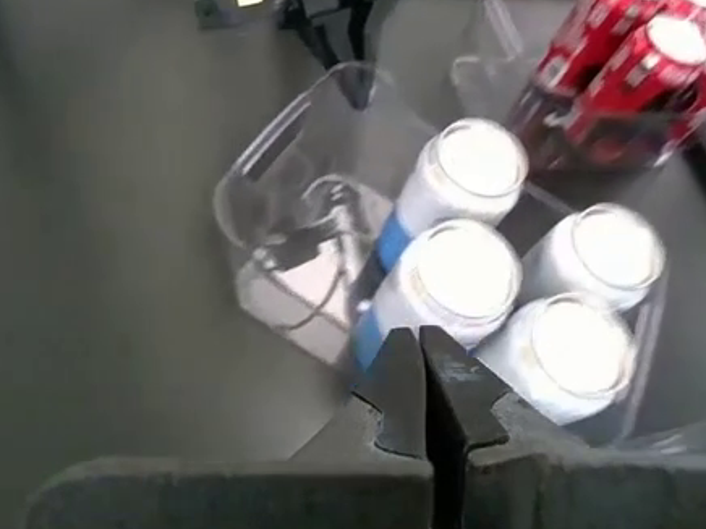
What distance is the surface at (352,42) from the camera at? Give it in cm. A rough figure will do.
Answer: 37 cm
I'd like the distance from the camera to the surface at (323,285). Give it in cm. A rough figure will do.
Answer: 39 cm
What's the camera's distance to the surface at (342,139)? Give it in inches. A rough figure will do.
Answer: 18 in
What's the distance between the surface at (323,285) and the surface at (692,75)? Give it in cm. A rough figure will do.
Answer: 36 cm
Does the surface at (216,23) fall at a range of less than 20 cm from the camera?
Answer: no
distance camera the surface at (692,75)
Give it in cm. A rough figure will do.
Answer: 44 cm
